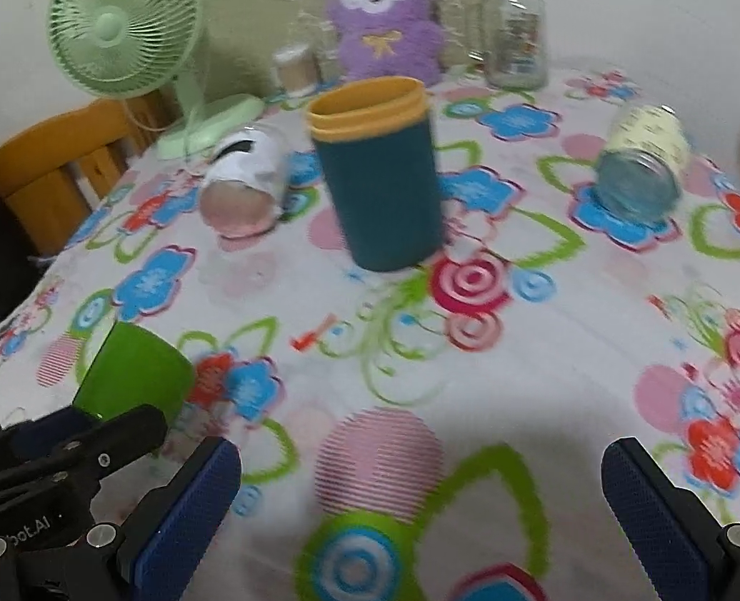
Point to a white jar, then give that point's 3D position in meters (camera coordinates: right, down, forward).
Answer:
[244, 182], at (-0.090, -0.083, 0.295)

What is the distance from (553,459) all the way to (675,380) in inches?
3.02

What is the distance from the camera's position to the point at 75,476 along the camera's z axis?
121 mm

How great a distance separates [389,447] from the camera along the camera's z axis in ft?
0.632

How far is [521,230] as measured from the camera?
27.6cm

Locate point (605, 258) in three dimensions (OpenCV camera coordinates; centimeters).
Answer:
(14.4, -2.7, 24.2)

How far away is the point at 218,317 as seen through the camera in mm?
284

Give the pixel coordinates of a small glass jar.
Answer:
[641, 160]

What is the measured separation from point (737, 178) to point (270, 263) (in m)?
0.836

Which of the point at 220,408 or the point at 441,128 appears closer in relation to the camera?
the point at 220,408

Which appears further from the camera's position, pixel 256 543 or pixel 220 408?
pixel 220 408

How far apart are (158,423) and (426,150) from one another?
0.620 ft

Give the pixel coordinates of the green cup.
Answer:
[136,369]

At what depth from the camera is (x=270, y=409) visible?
0.730 ft

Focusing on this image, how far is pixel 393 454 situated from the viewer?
0.623 ft

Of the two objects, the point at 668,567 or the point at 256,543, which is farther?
the point at 256,543

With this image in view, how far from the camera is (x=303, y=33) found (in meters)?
0.568

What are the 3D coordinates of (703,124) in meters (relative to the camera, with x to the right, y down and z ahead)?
(0.556, -0.312, 0.545)

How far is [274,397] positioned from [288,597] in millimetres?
105

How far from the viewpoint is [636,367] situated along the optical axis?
7.36 inches
